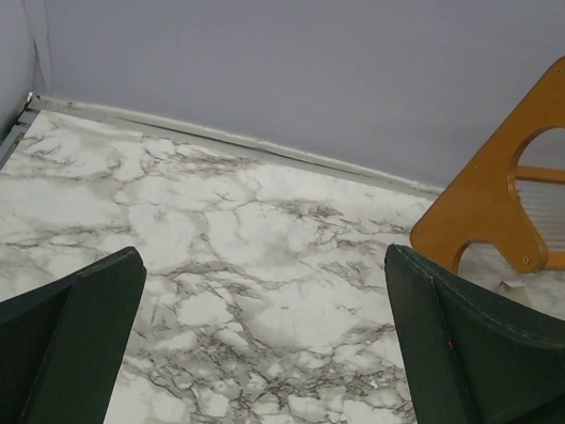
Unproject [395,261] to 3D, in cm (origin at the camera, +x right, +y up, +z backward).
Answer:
(3.7, -1.6, -13.9)

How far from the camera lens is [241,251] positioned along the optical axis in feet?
1.690

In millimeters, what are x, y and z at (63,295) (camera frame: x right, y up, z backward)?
(-51, -19, -97)

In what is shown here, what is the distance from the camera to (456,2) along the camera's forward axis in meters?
0.478

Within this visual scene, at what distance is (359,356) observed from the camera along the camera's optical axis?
1.553ft

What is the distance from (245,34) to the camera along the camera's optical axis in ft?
1.709

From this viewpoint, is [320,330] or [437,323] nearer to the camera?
[437,323]

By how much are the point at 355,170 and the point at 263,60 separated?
0.227 m

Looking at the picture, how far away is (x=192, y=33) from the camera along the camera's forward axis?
0.523 m

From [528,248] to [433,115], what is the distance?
25.9 centimetres

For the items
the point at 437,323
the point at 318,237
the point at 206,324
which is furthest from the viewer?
the point at 318,237

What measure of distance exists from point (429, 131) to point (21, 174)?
0.553 meters

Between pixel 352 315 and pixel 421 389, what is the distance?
398 mm

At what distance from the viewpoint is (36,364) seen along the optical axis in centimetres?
8.5

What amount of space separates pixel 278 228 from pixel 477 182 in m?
0.249

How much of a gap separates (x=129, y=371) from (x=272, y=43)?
16.15 inches

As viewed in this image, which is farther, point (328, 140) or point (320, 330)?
point (328, 140)

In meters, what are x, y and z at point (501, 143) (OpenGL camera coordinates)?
(0.238, 0.074, -0.449)

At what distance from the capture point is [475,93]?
570 millimetres

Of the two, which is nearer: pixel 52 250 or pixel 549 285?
pixel 52 250

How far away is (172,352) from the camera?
42.0 cm

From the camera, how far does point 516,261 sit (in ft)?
1.395

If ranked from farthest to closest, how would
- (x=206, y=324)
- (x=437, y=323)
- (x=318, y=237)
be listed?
1. (x=318, y=237)
2. (x=206, y=324)
3. (x=437, y=323)
